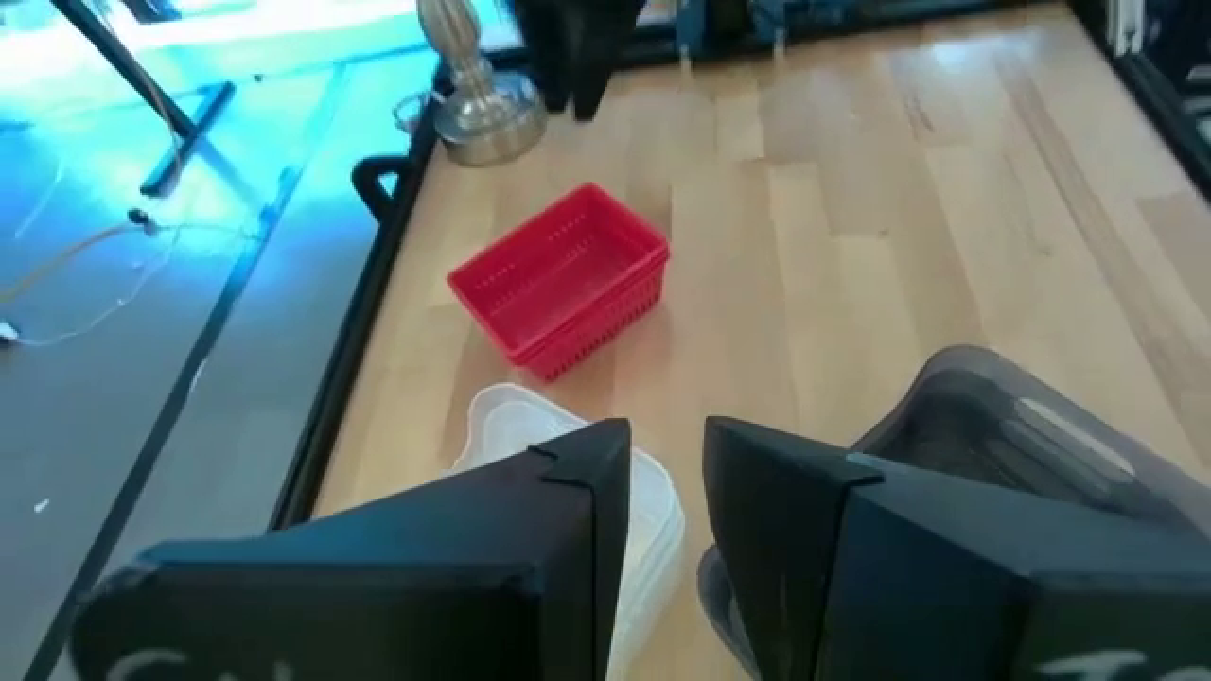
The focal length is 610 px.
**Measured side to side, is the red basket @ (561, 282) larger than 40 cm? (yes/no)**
No

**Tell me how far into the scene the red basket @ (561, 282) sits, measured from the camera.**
22.2 in

